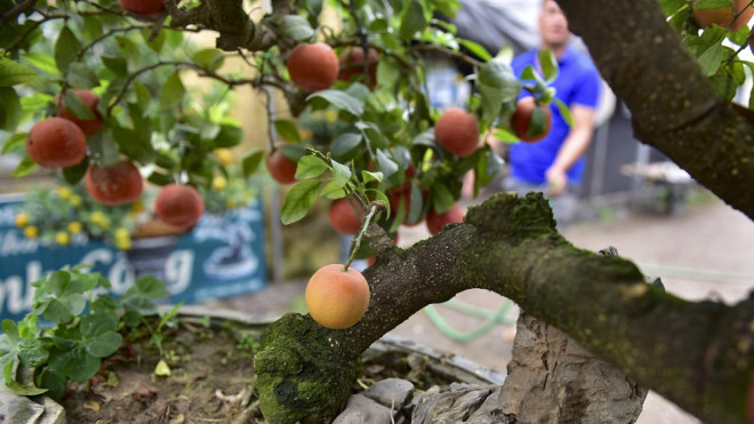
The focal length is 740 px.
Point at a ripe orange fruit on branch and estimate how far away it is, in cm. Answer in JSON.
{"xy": [337, 296], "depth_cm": 70.5}
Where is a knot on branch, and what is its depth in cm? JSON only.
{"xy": [513, 216], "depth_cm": 70.2}
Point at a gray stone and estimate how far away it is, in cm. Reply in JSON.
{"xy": [390, 392], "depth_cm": 90.2}
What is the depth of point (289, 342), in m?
0.840
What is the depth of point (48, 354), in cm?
91.1
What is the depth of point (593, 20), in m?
0.616
